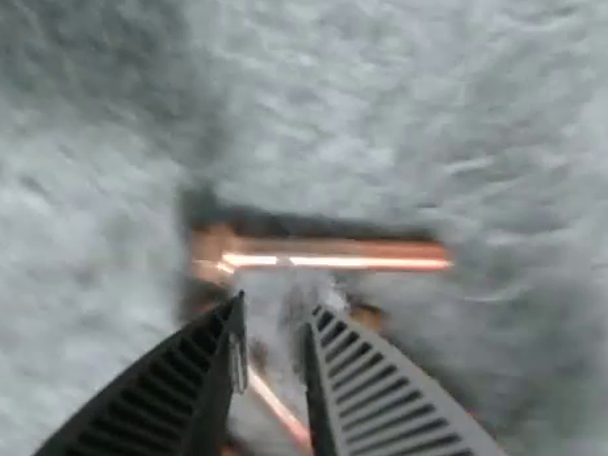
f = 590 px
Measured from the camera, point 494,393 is 19.2 centimetres away.
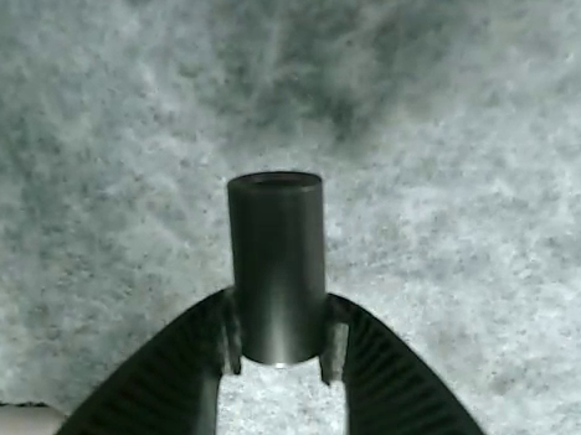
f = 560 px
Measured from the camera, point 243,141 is 14.6 centimetres away.
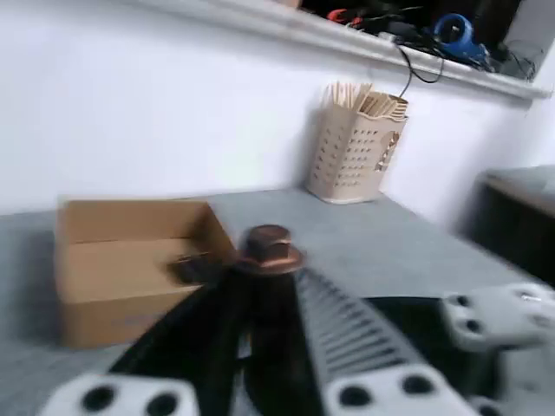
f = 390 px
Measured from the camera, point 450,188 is 106.7 centimetres away.
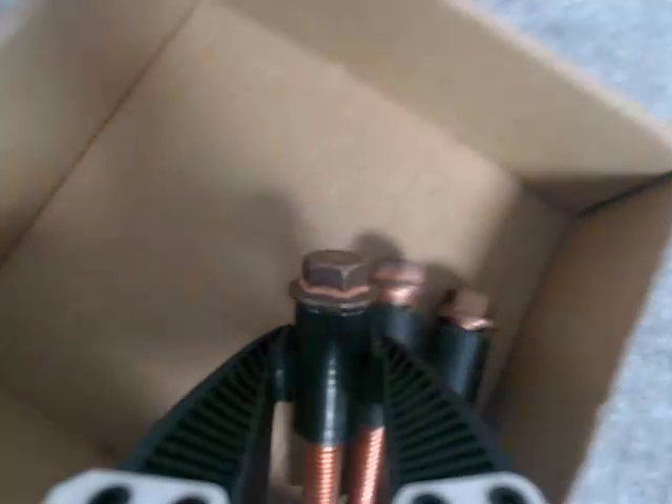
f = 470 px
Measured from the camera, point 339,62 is 16.6 centimetres away.
